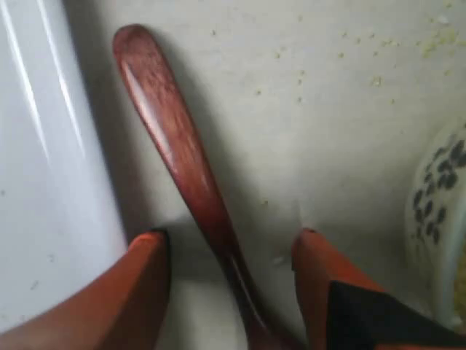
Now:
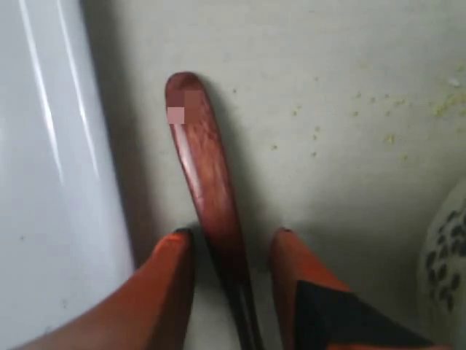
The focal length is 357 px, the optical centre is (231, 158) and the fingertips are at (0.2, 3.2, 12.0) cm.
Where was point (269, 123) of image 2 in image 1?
[252, 67]
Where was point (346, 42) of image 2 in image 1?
out of view
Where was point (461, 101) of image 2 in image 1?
[449, 40]
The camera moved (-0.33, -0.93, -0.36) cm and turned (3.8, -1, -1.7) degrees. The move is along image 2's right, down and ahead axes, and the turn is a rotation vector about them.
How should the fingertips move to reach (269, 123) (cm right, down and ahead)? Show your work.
In image 1: (252, 67)
Lens distortion: small
Corrected for the turn = (252, 67) rotated by (-3.8, 1, 1.7) degrees = (260, 92)
Disparity in y = 92 - 123 = -31 px
Pixels from centre = 92 - 158 = -66 px
Depth = (focal length * move down - pixels from centre * move ahead) / disparity = (357 * (-0.93) - (-66) * (-0.36)) / (-31) = (-332.01 - 23.76) / (-31) = -355.77 / (-31) = 11.5 cm
Right of the camera = (x - centre x) * depth / focal length = (269 - 231) * 11.5 / 357 = 1.2 cm
Down from the camera = (y - centre y) * depth / focal length = (123 - 158) * 11.5 / 357 = -1.1 cm
From the fingertips = (right, down, depth) - fingertips = (1.2, -1.1, 11.5) - (0.2, 3.2, 12.0) = (1.0, -4.3, -0.5) cm
Between the fingers? no
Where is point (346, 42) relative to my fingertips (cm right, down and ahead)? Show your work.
In image 1: out of view, so can't triangulate
Depth: about 11.7 cm
Right of the camera = (x - centre x) * depth / focal length = (346 - 231) * 11.7 / 357 = 3.8 cm
Down from the camera = (y - centre y) * depth / focal length = (42 - 158) * 11.7 / 357 = -3.8 cm
From the fingertips = (right, down, depth) - fingertips = (3.8, -3.8, 11.7) - (0.2, 3.2, 12.0) = (3.6, -7.0, -0.3) cm
Between the fingers? no
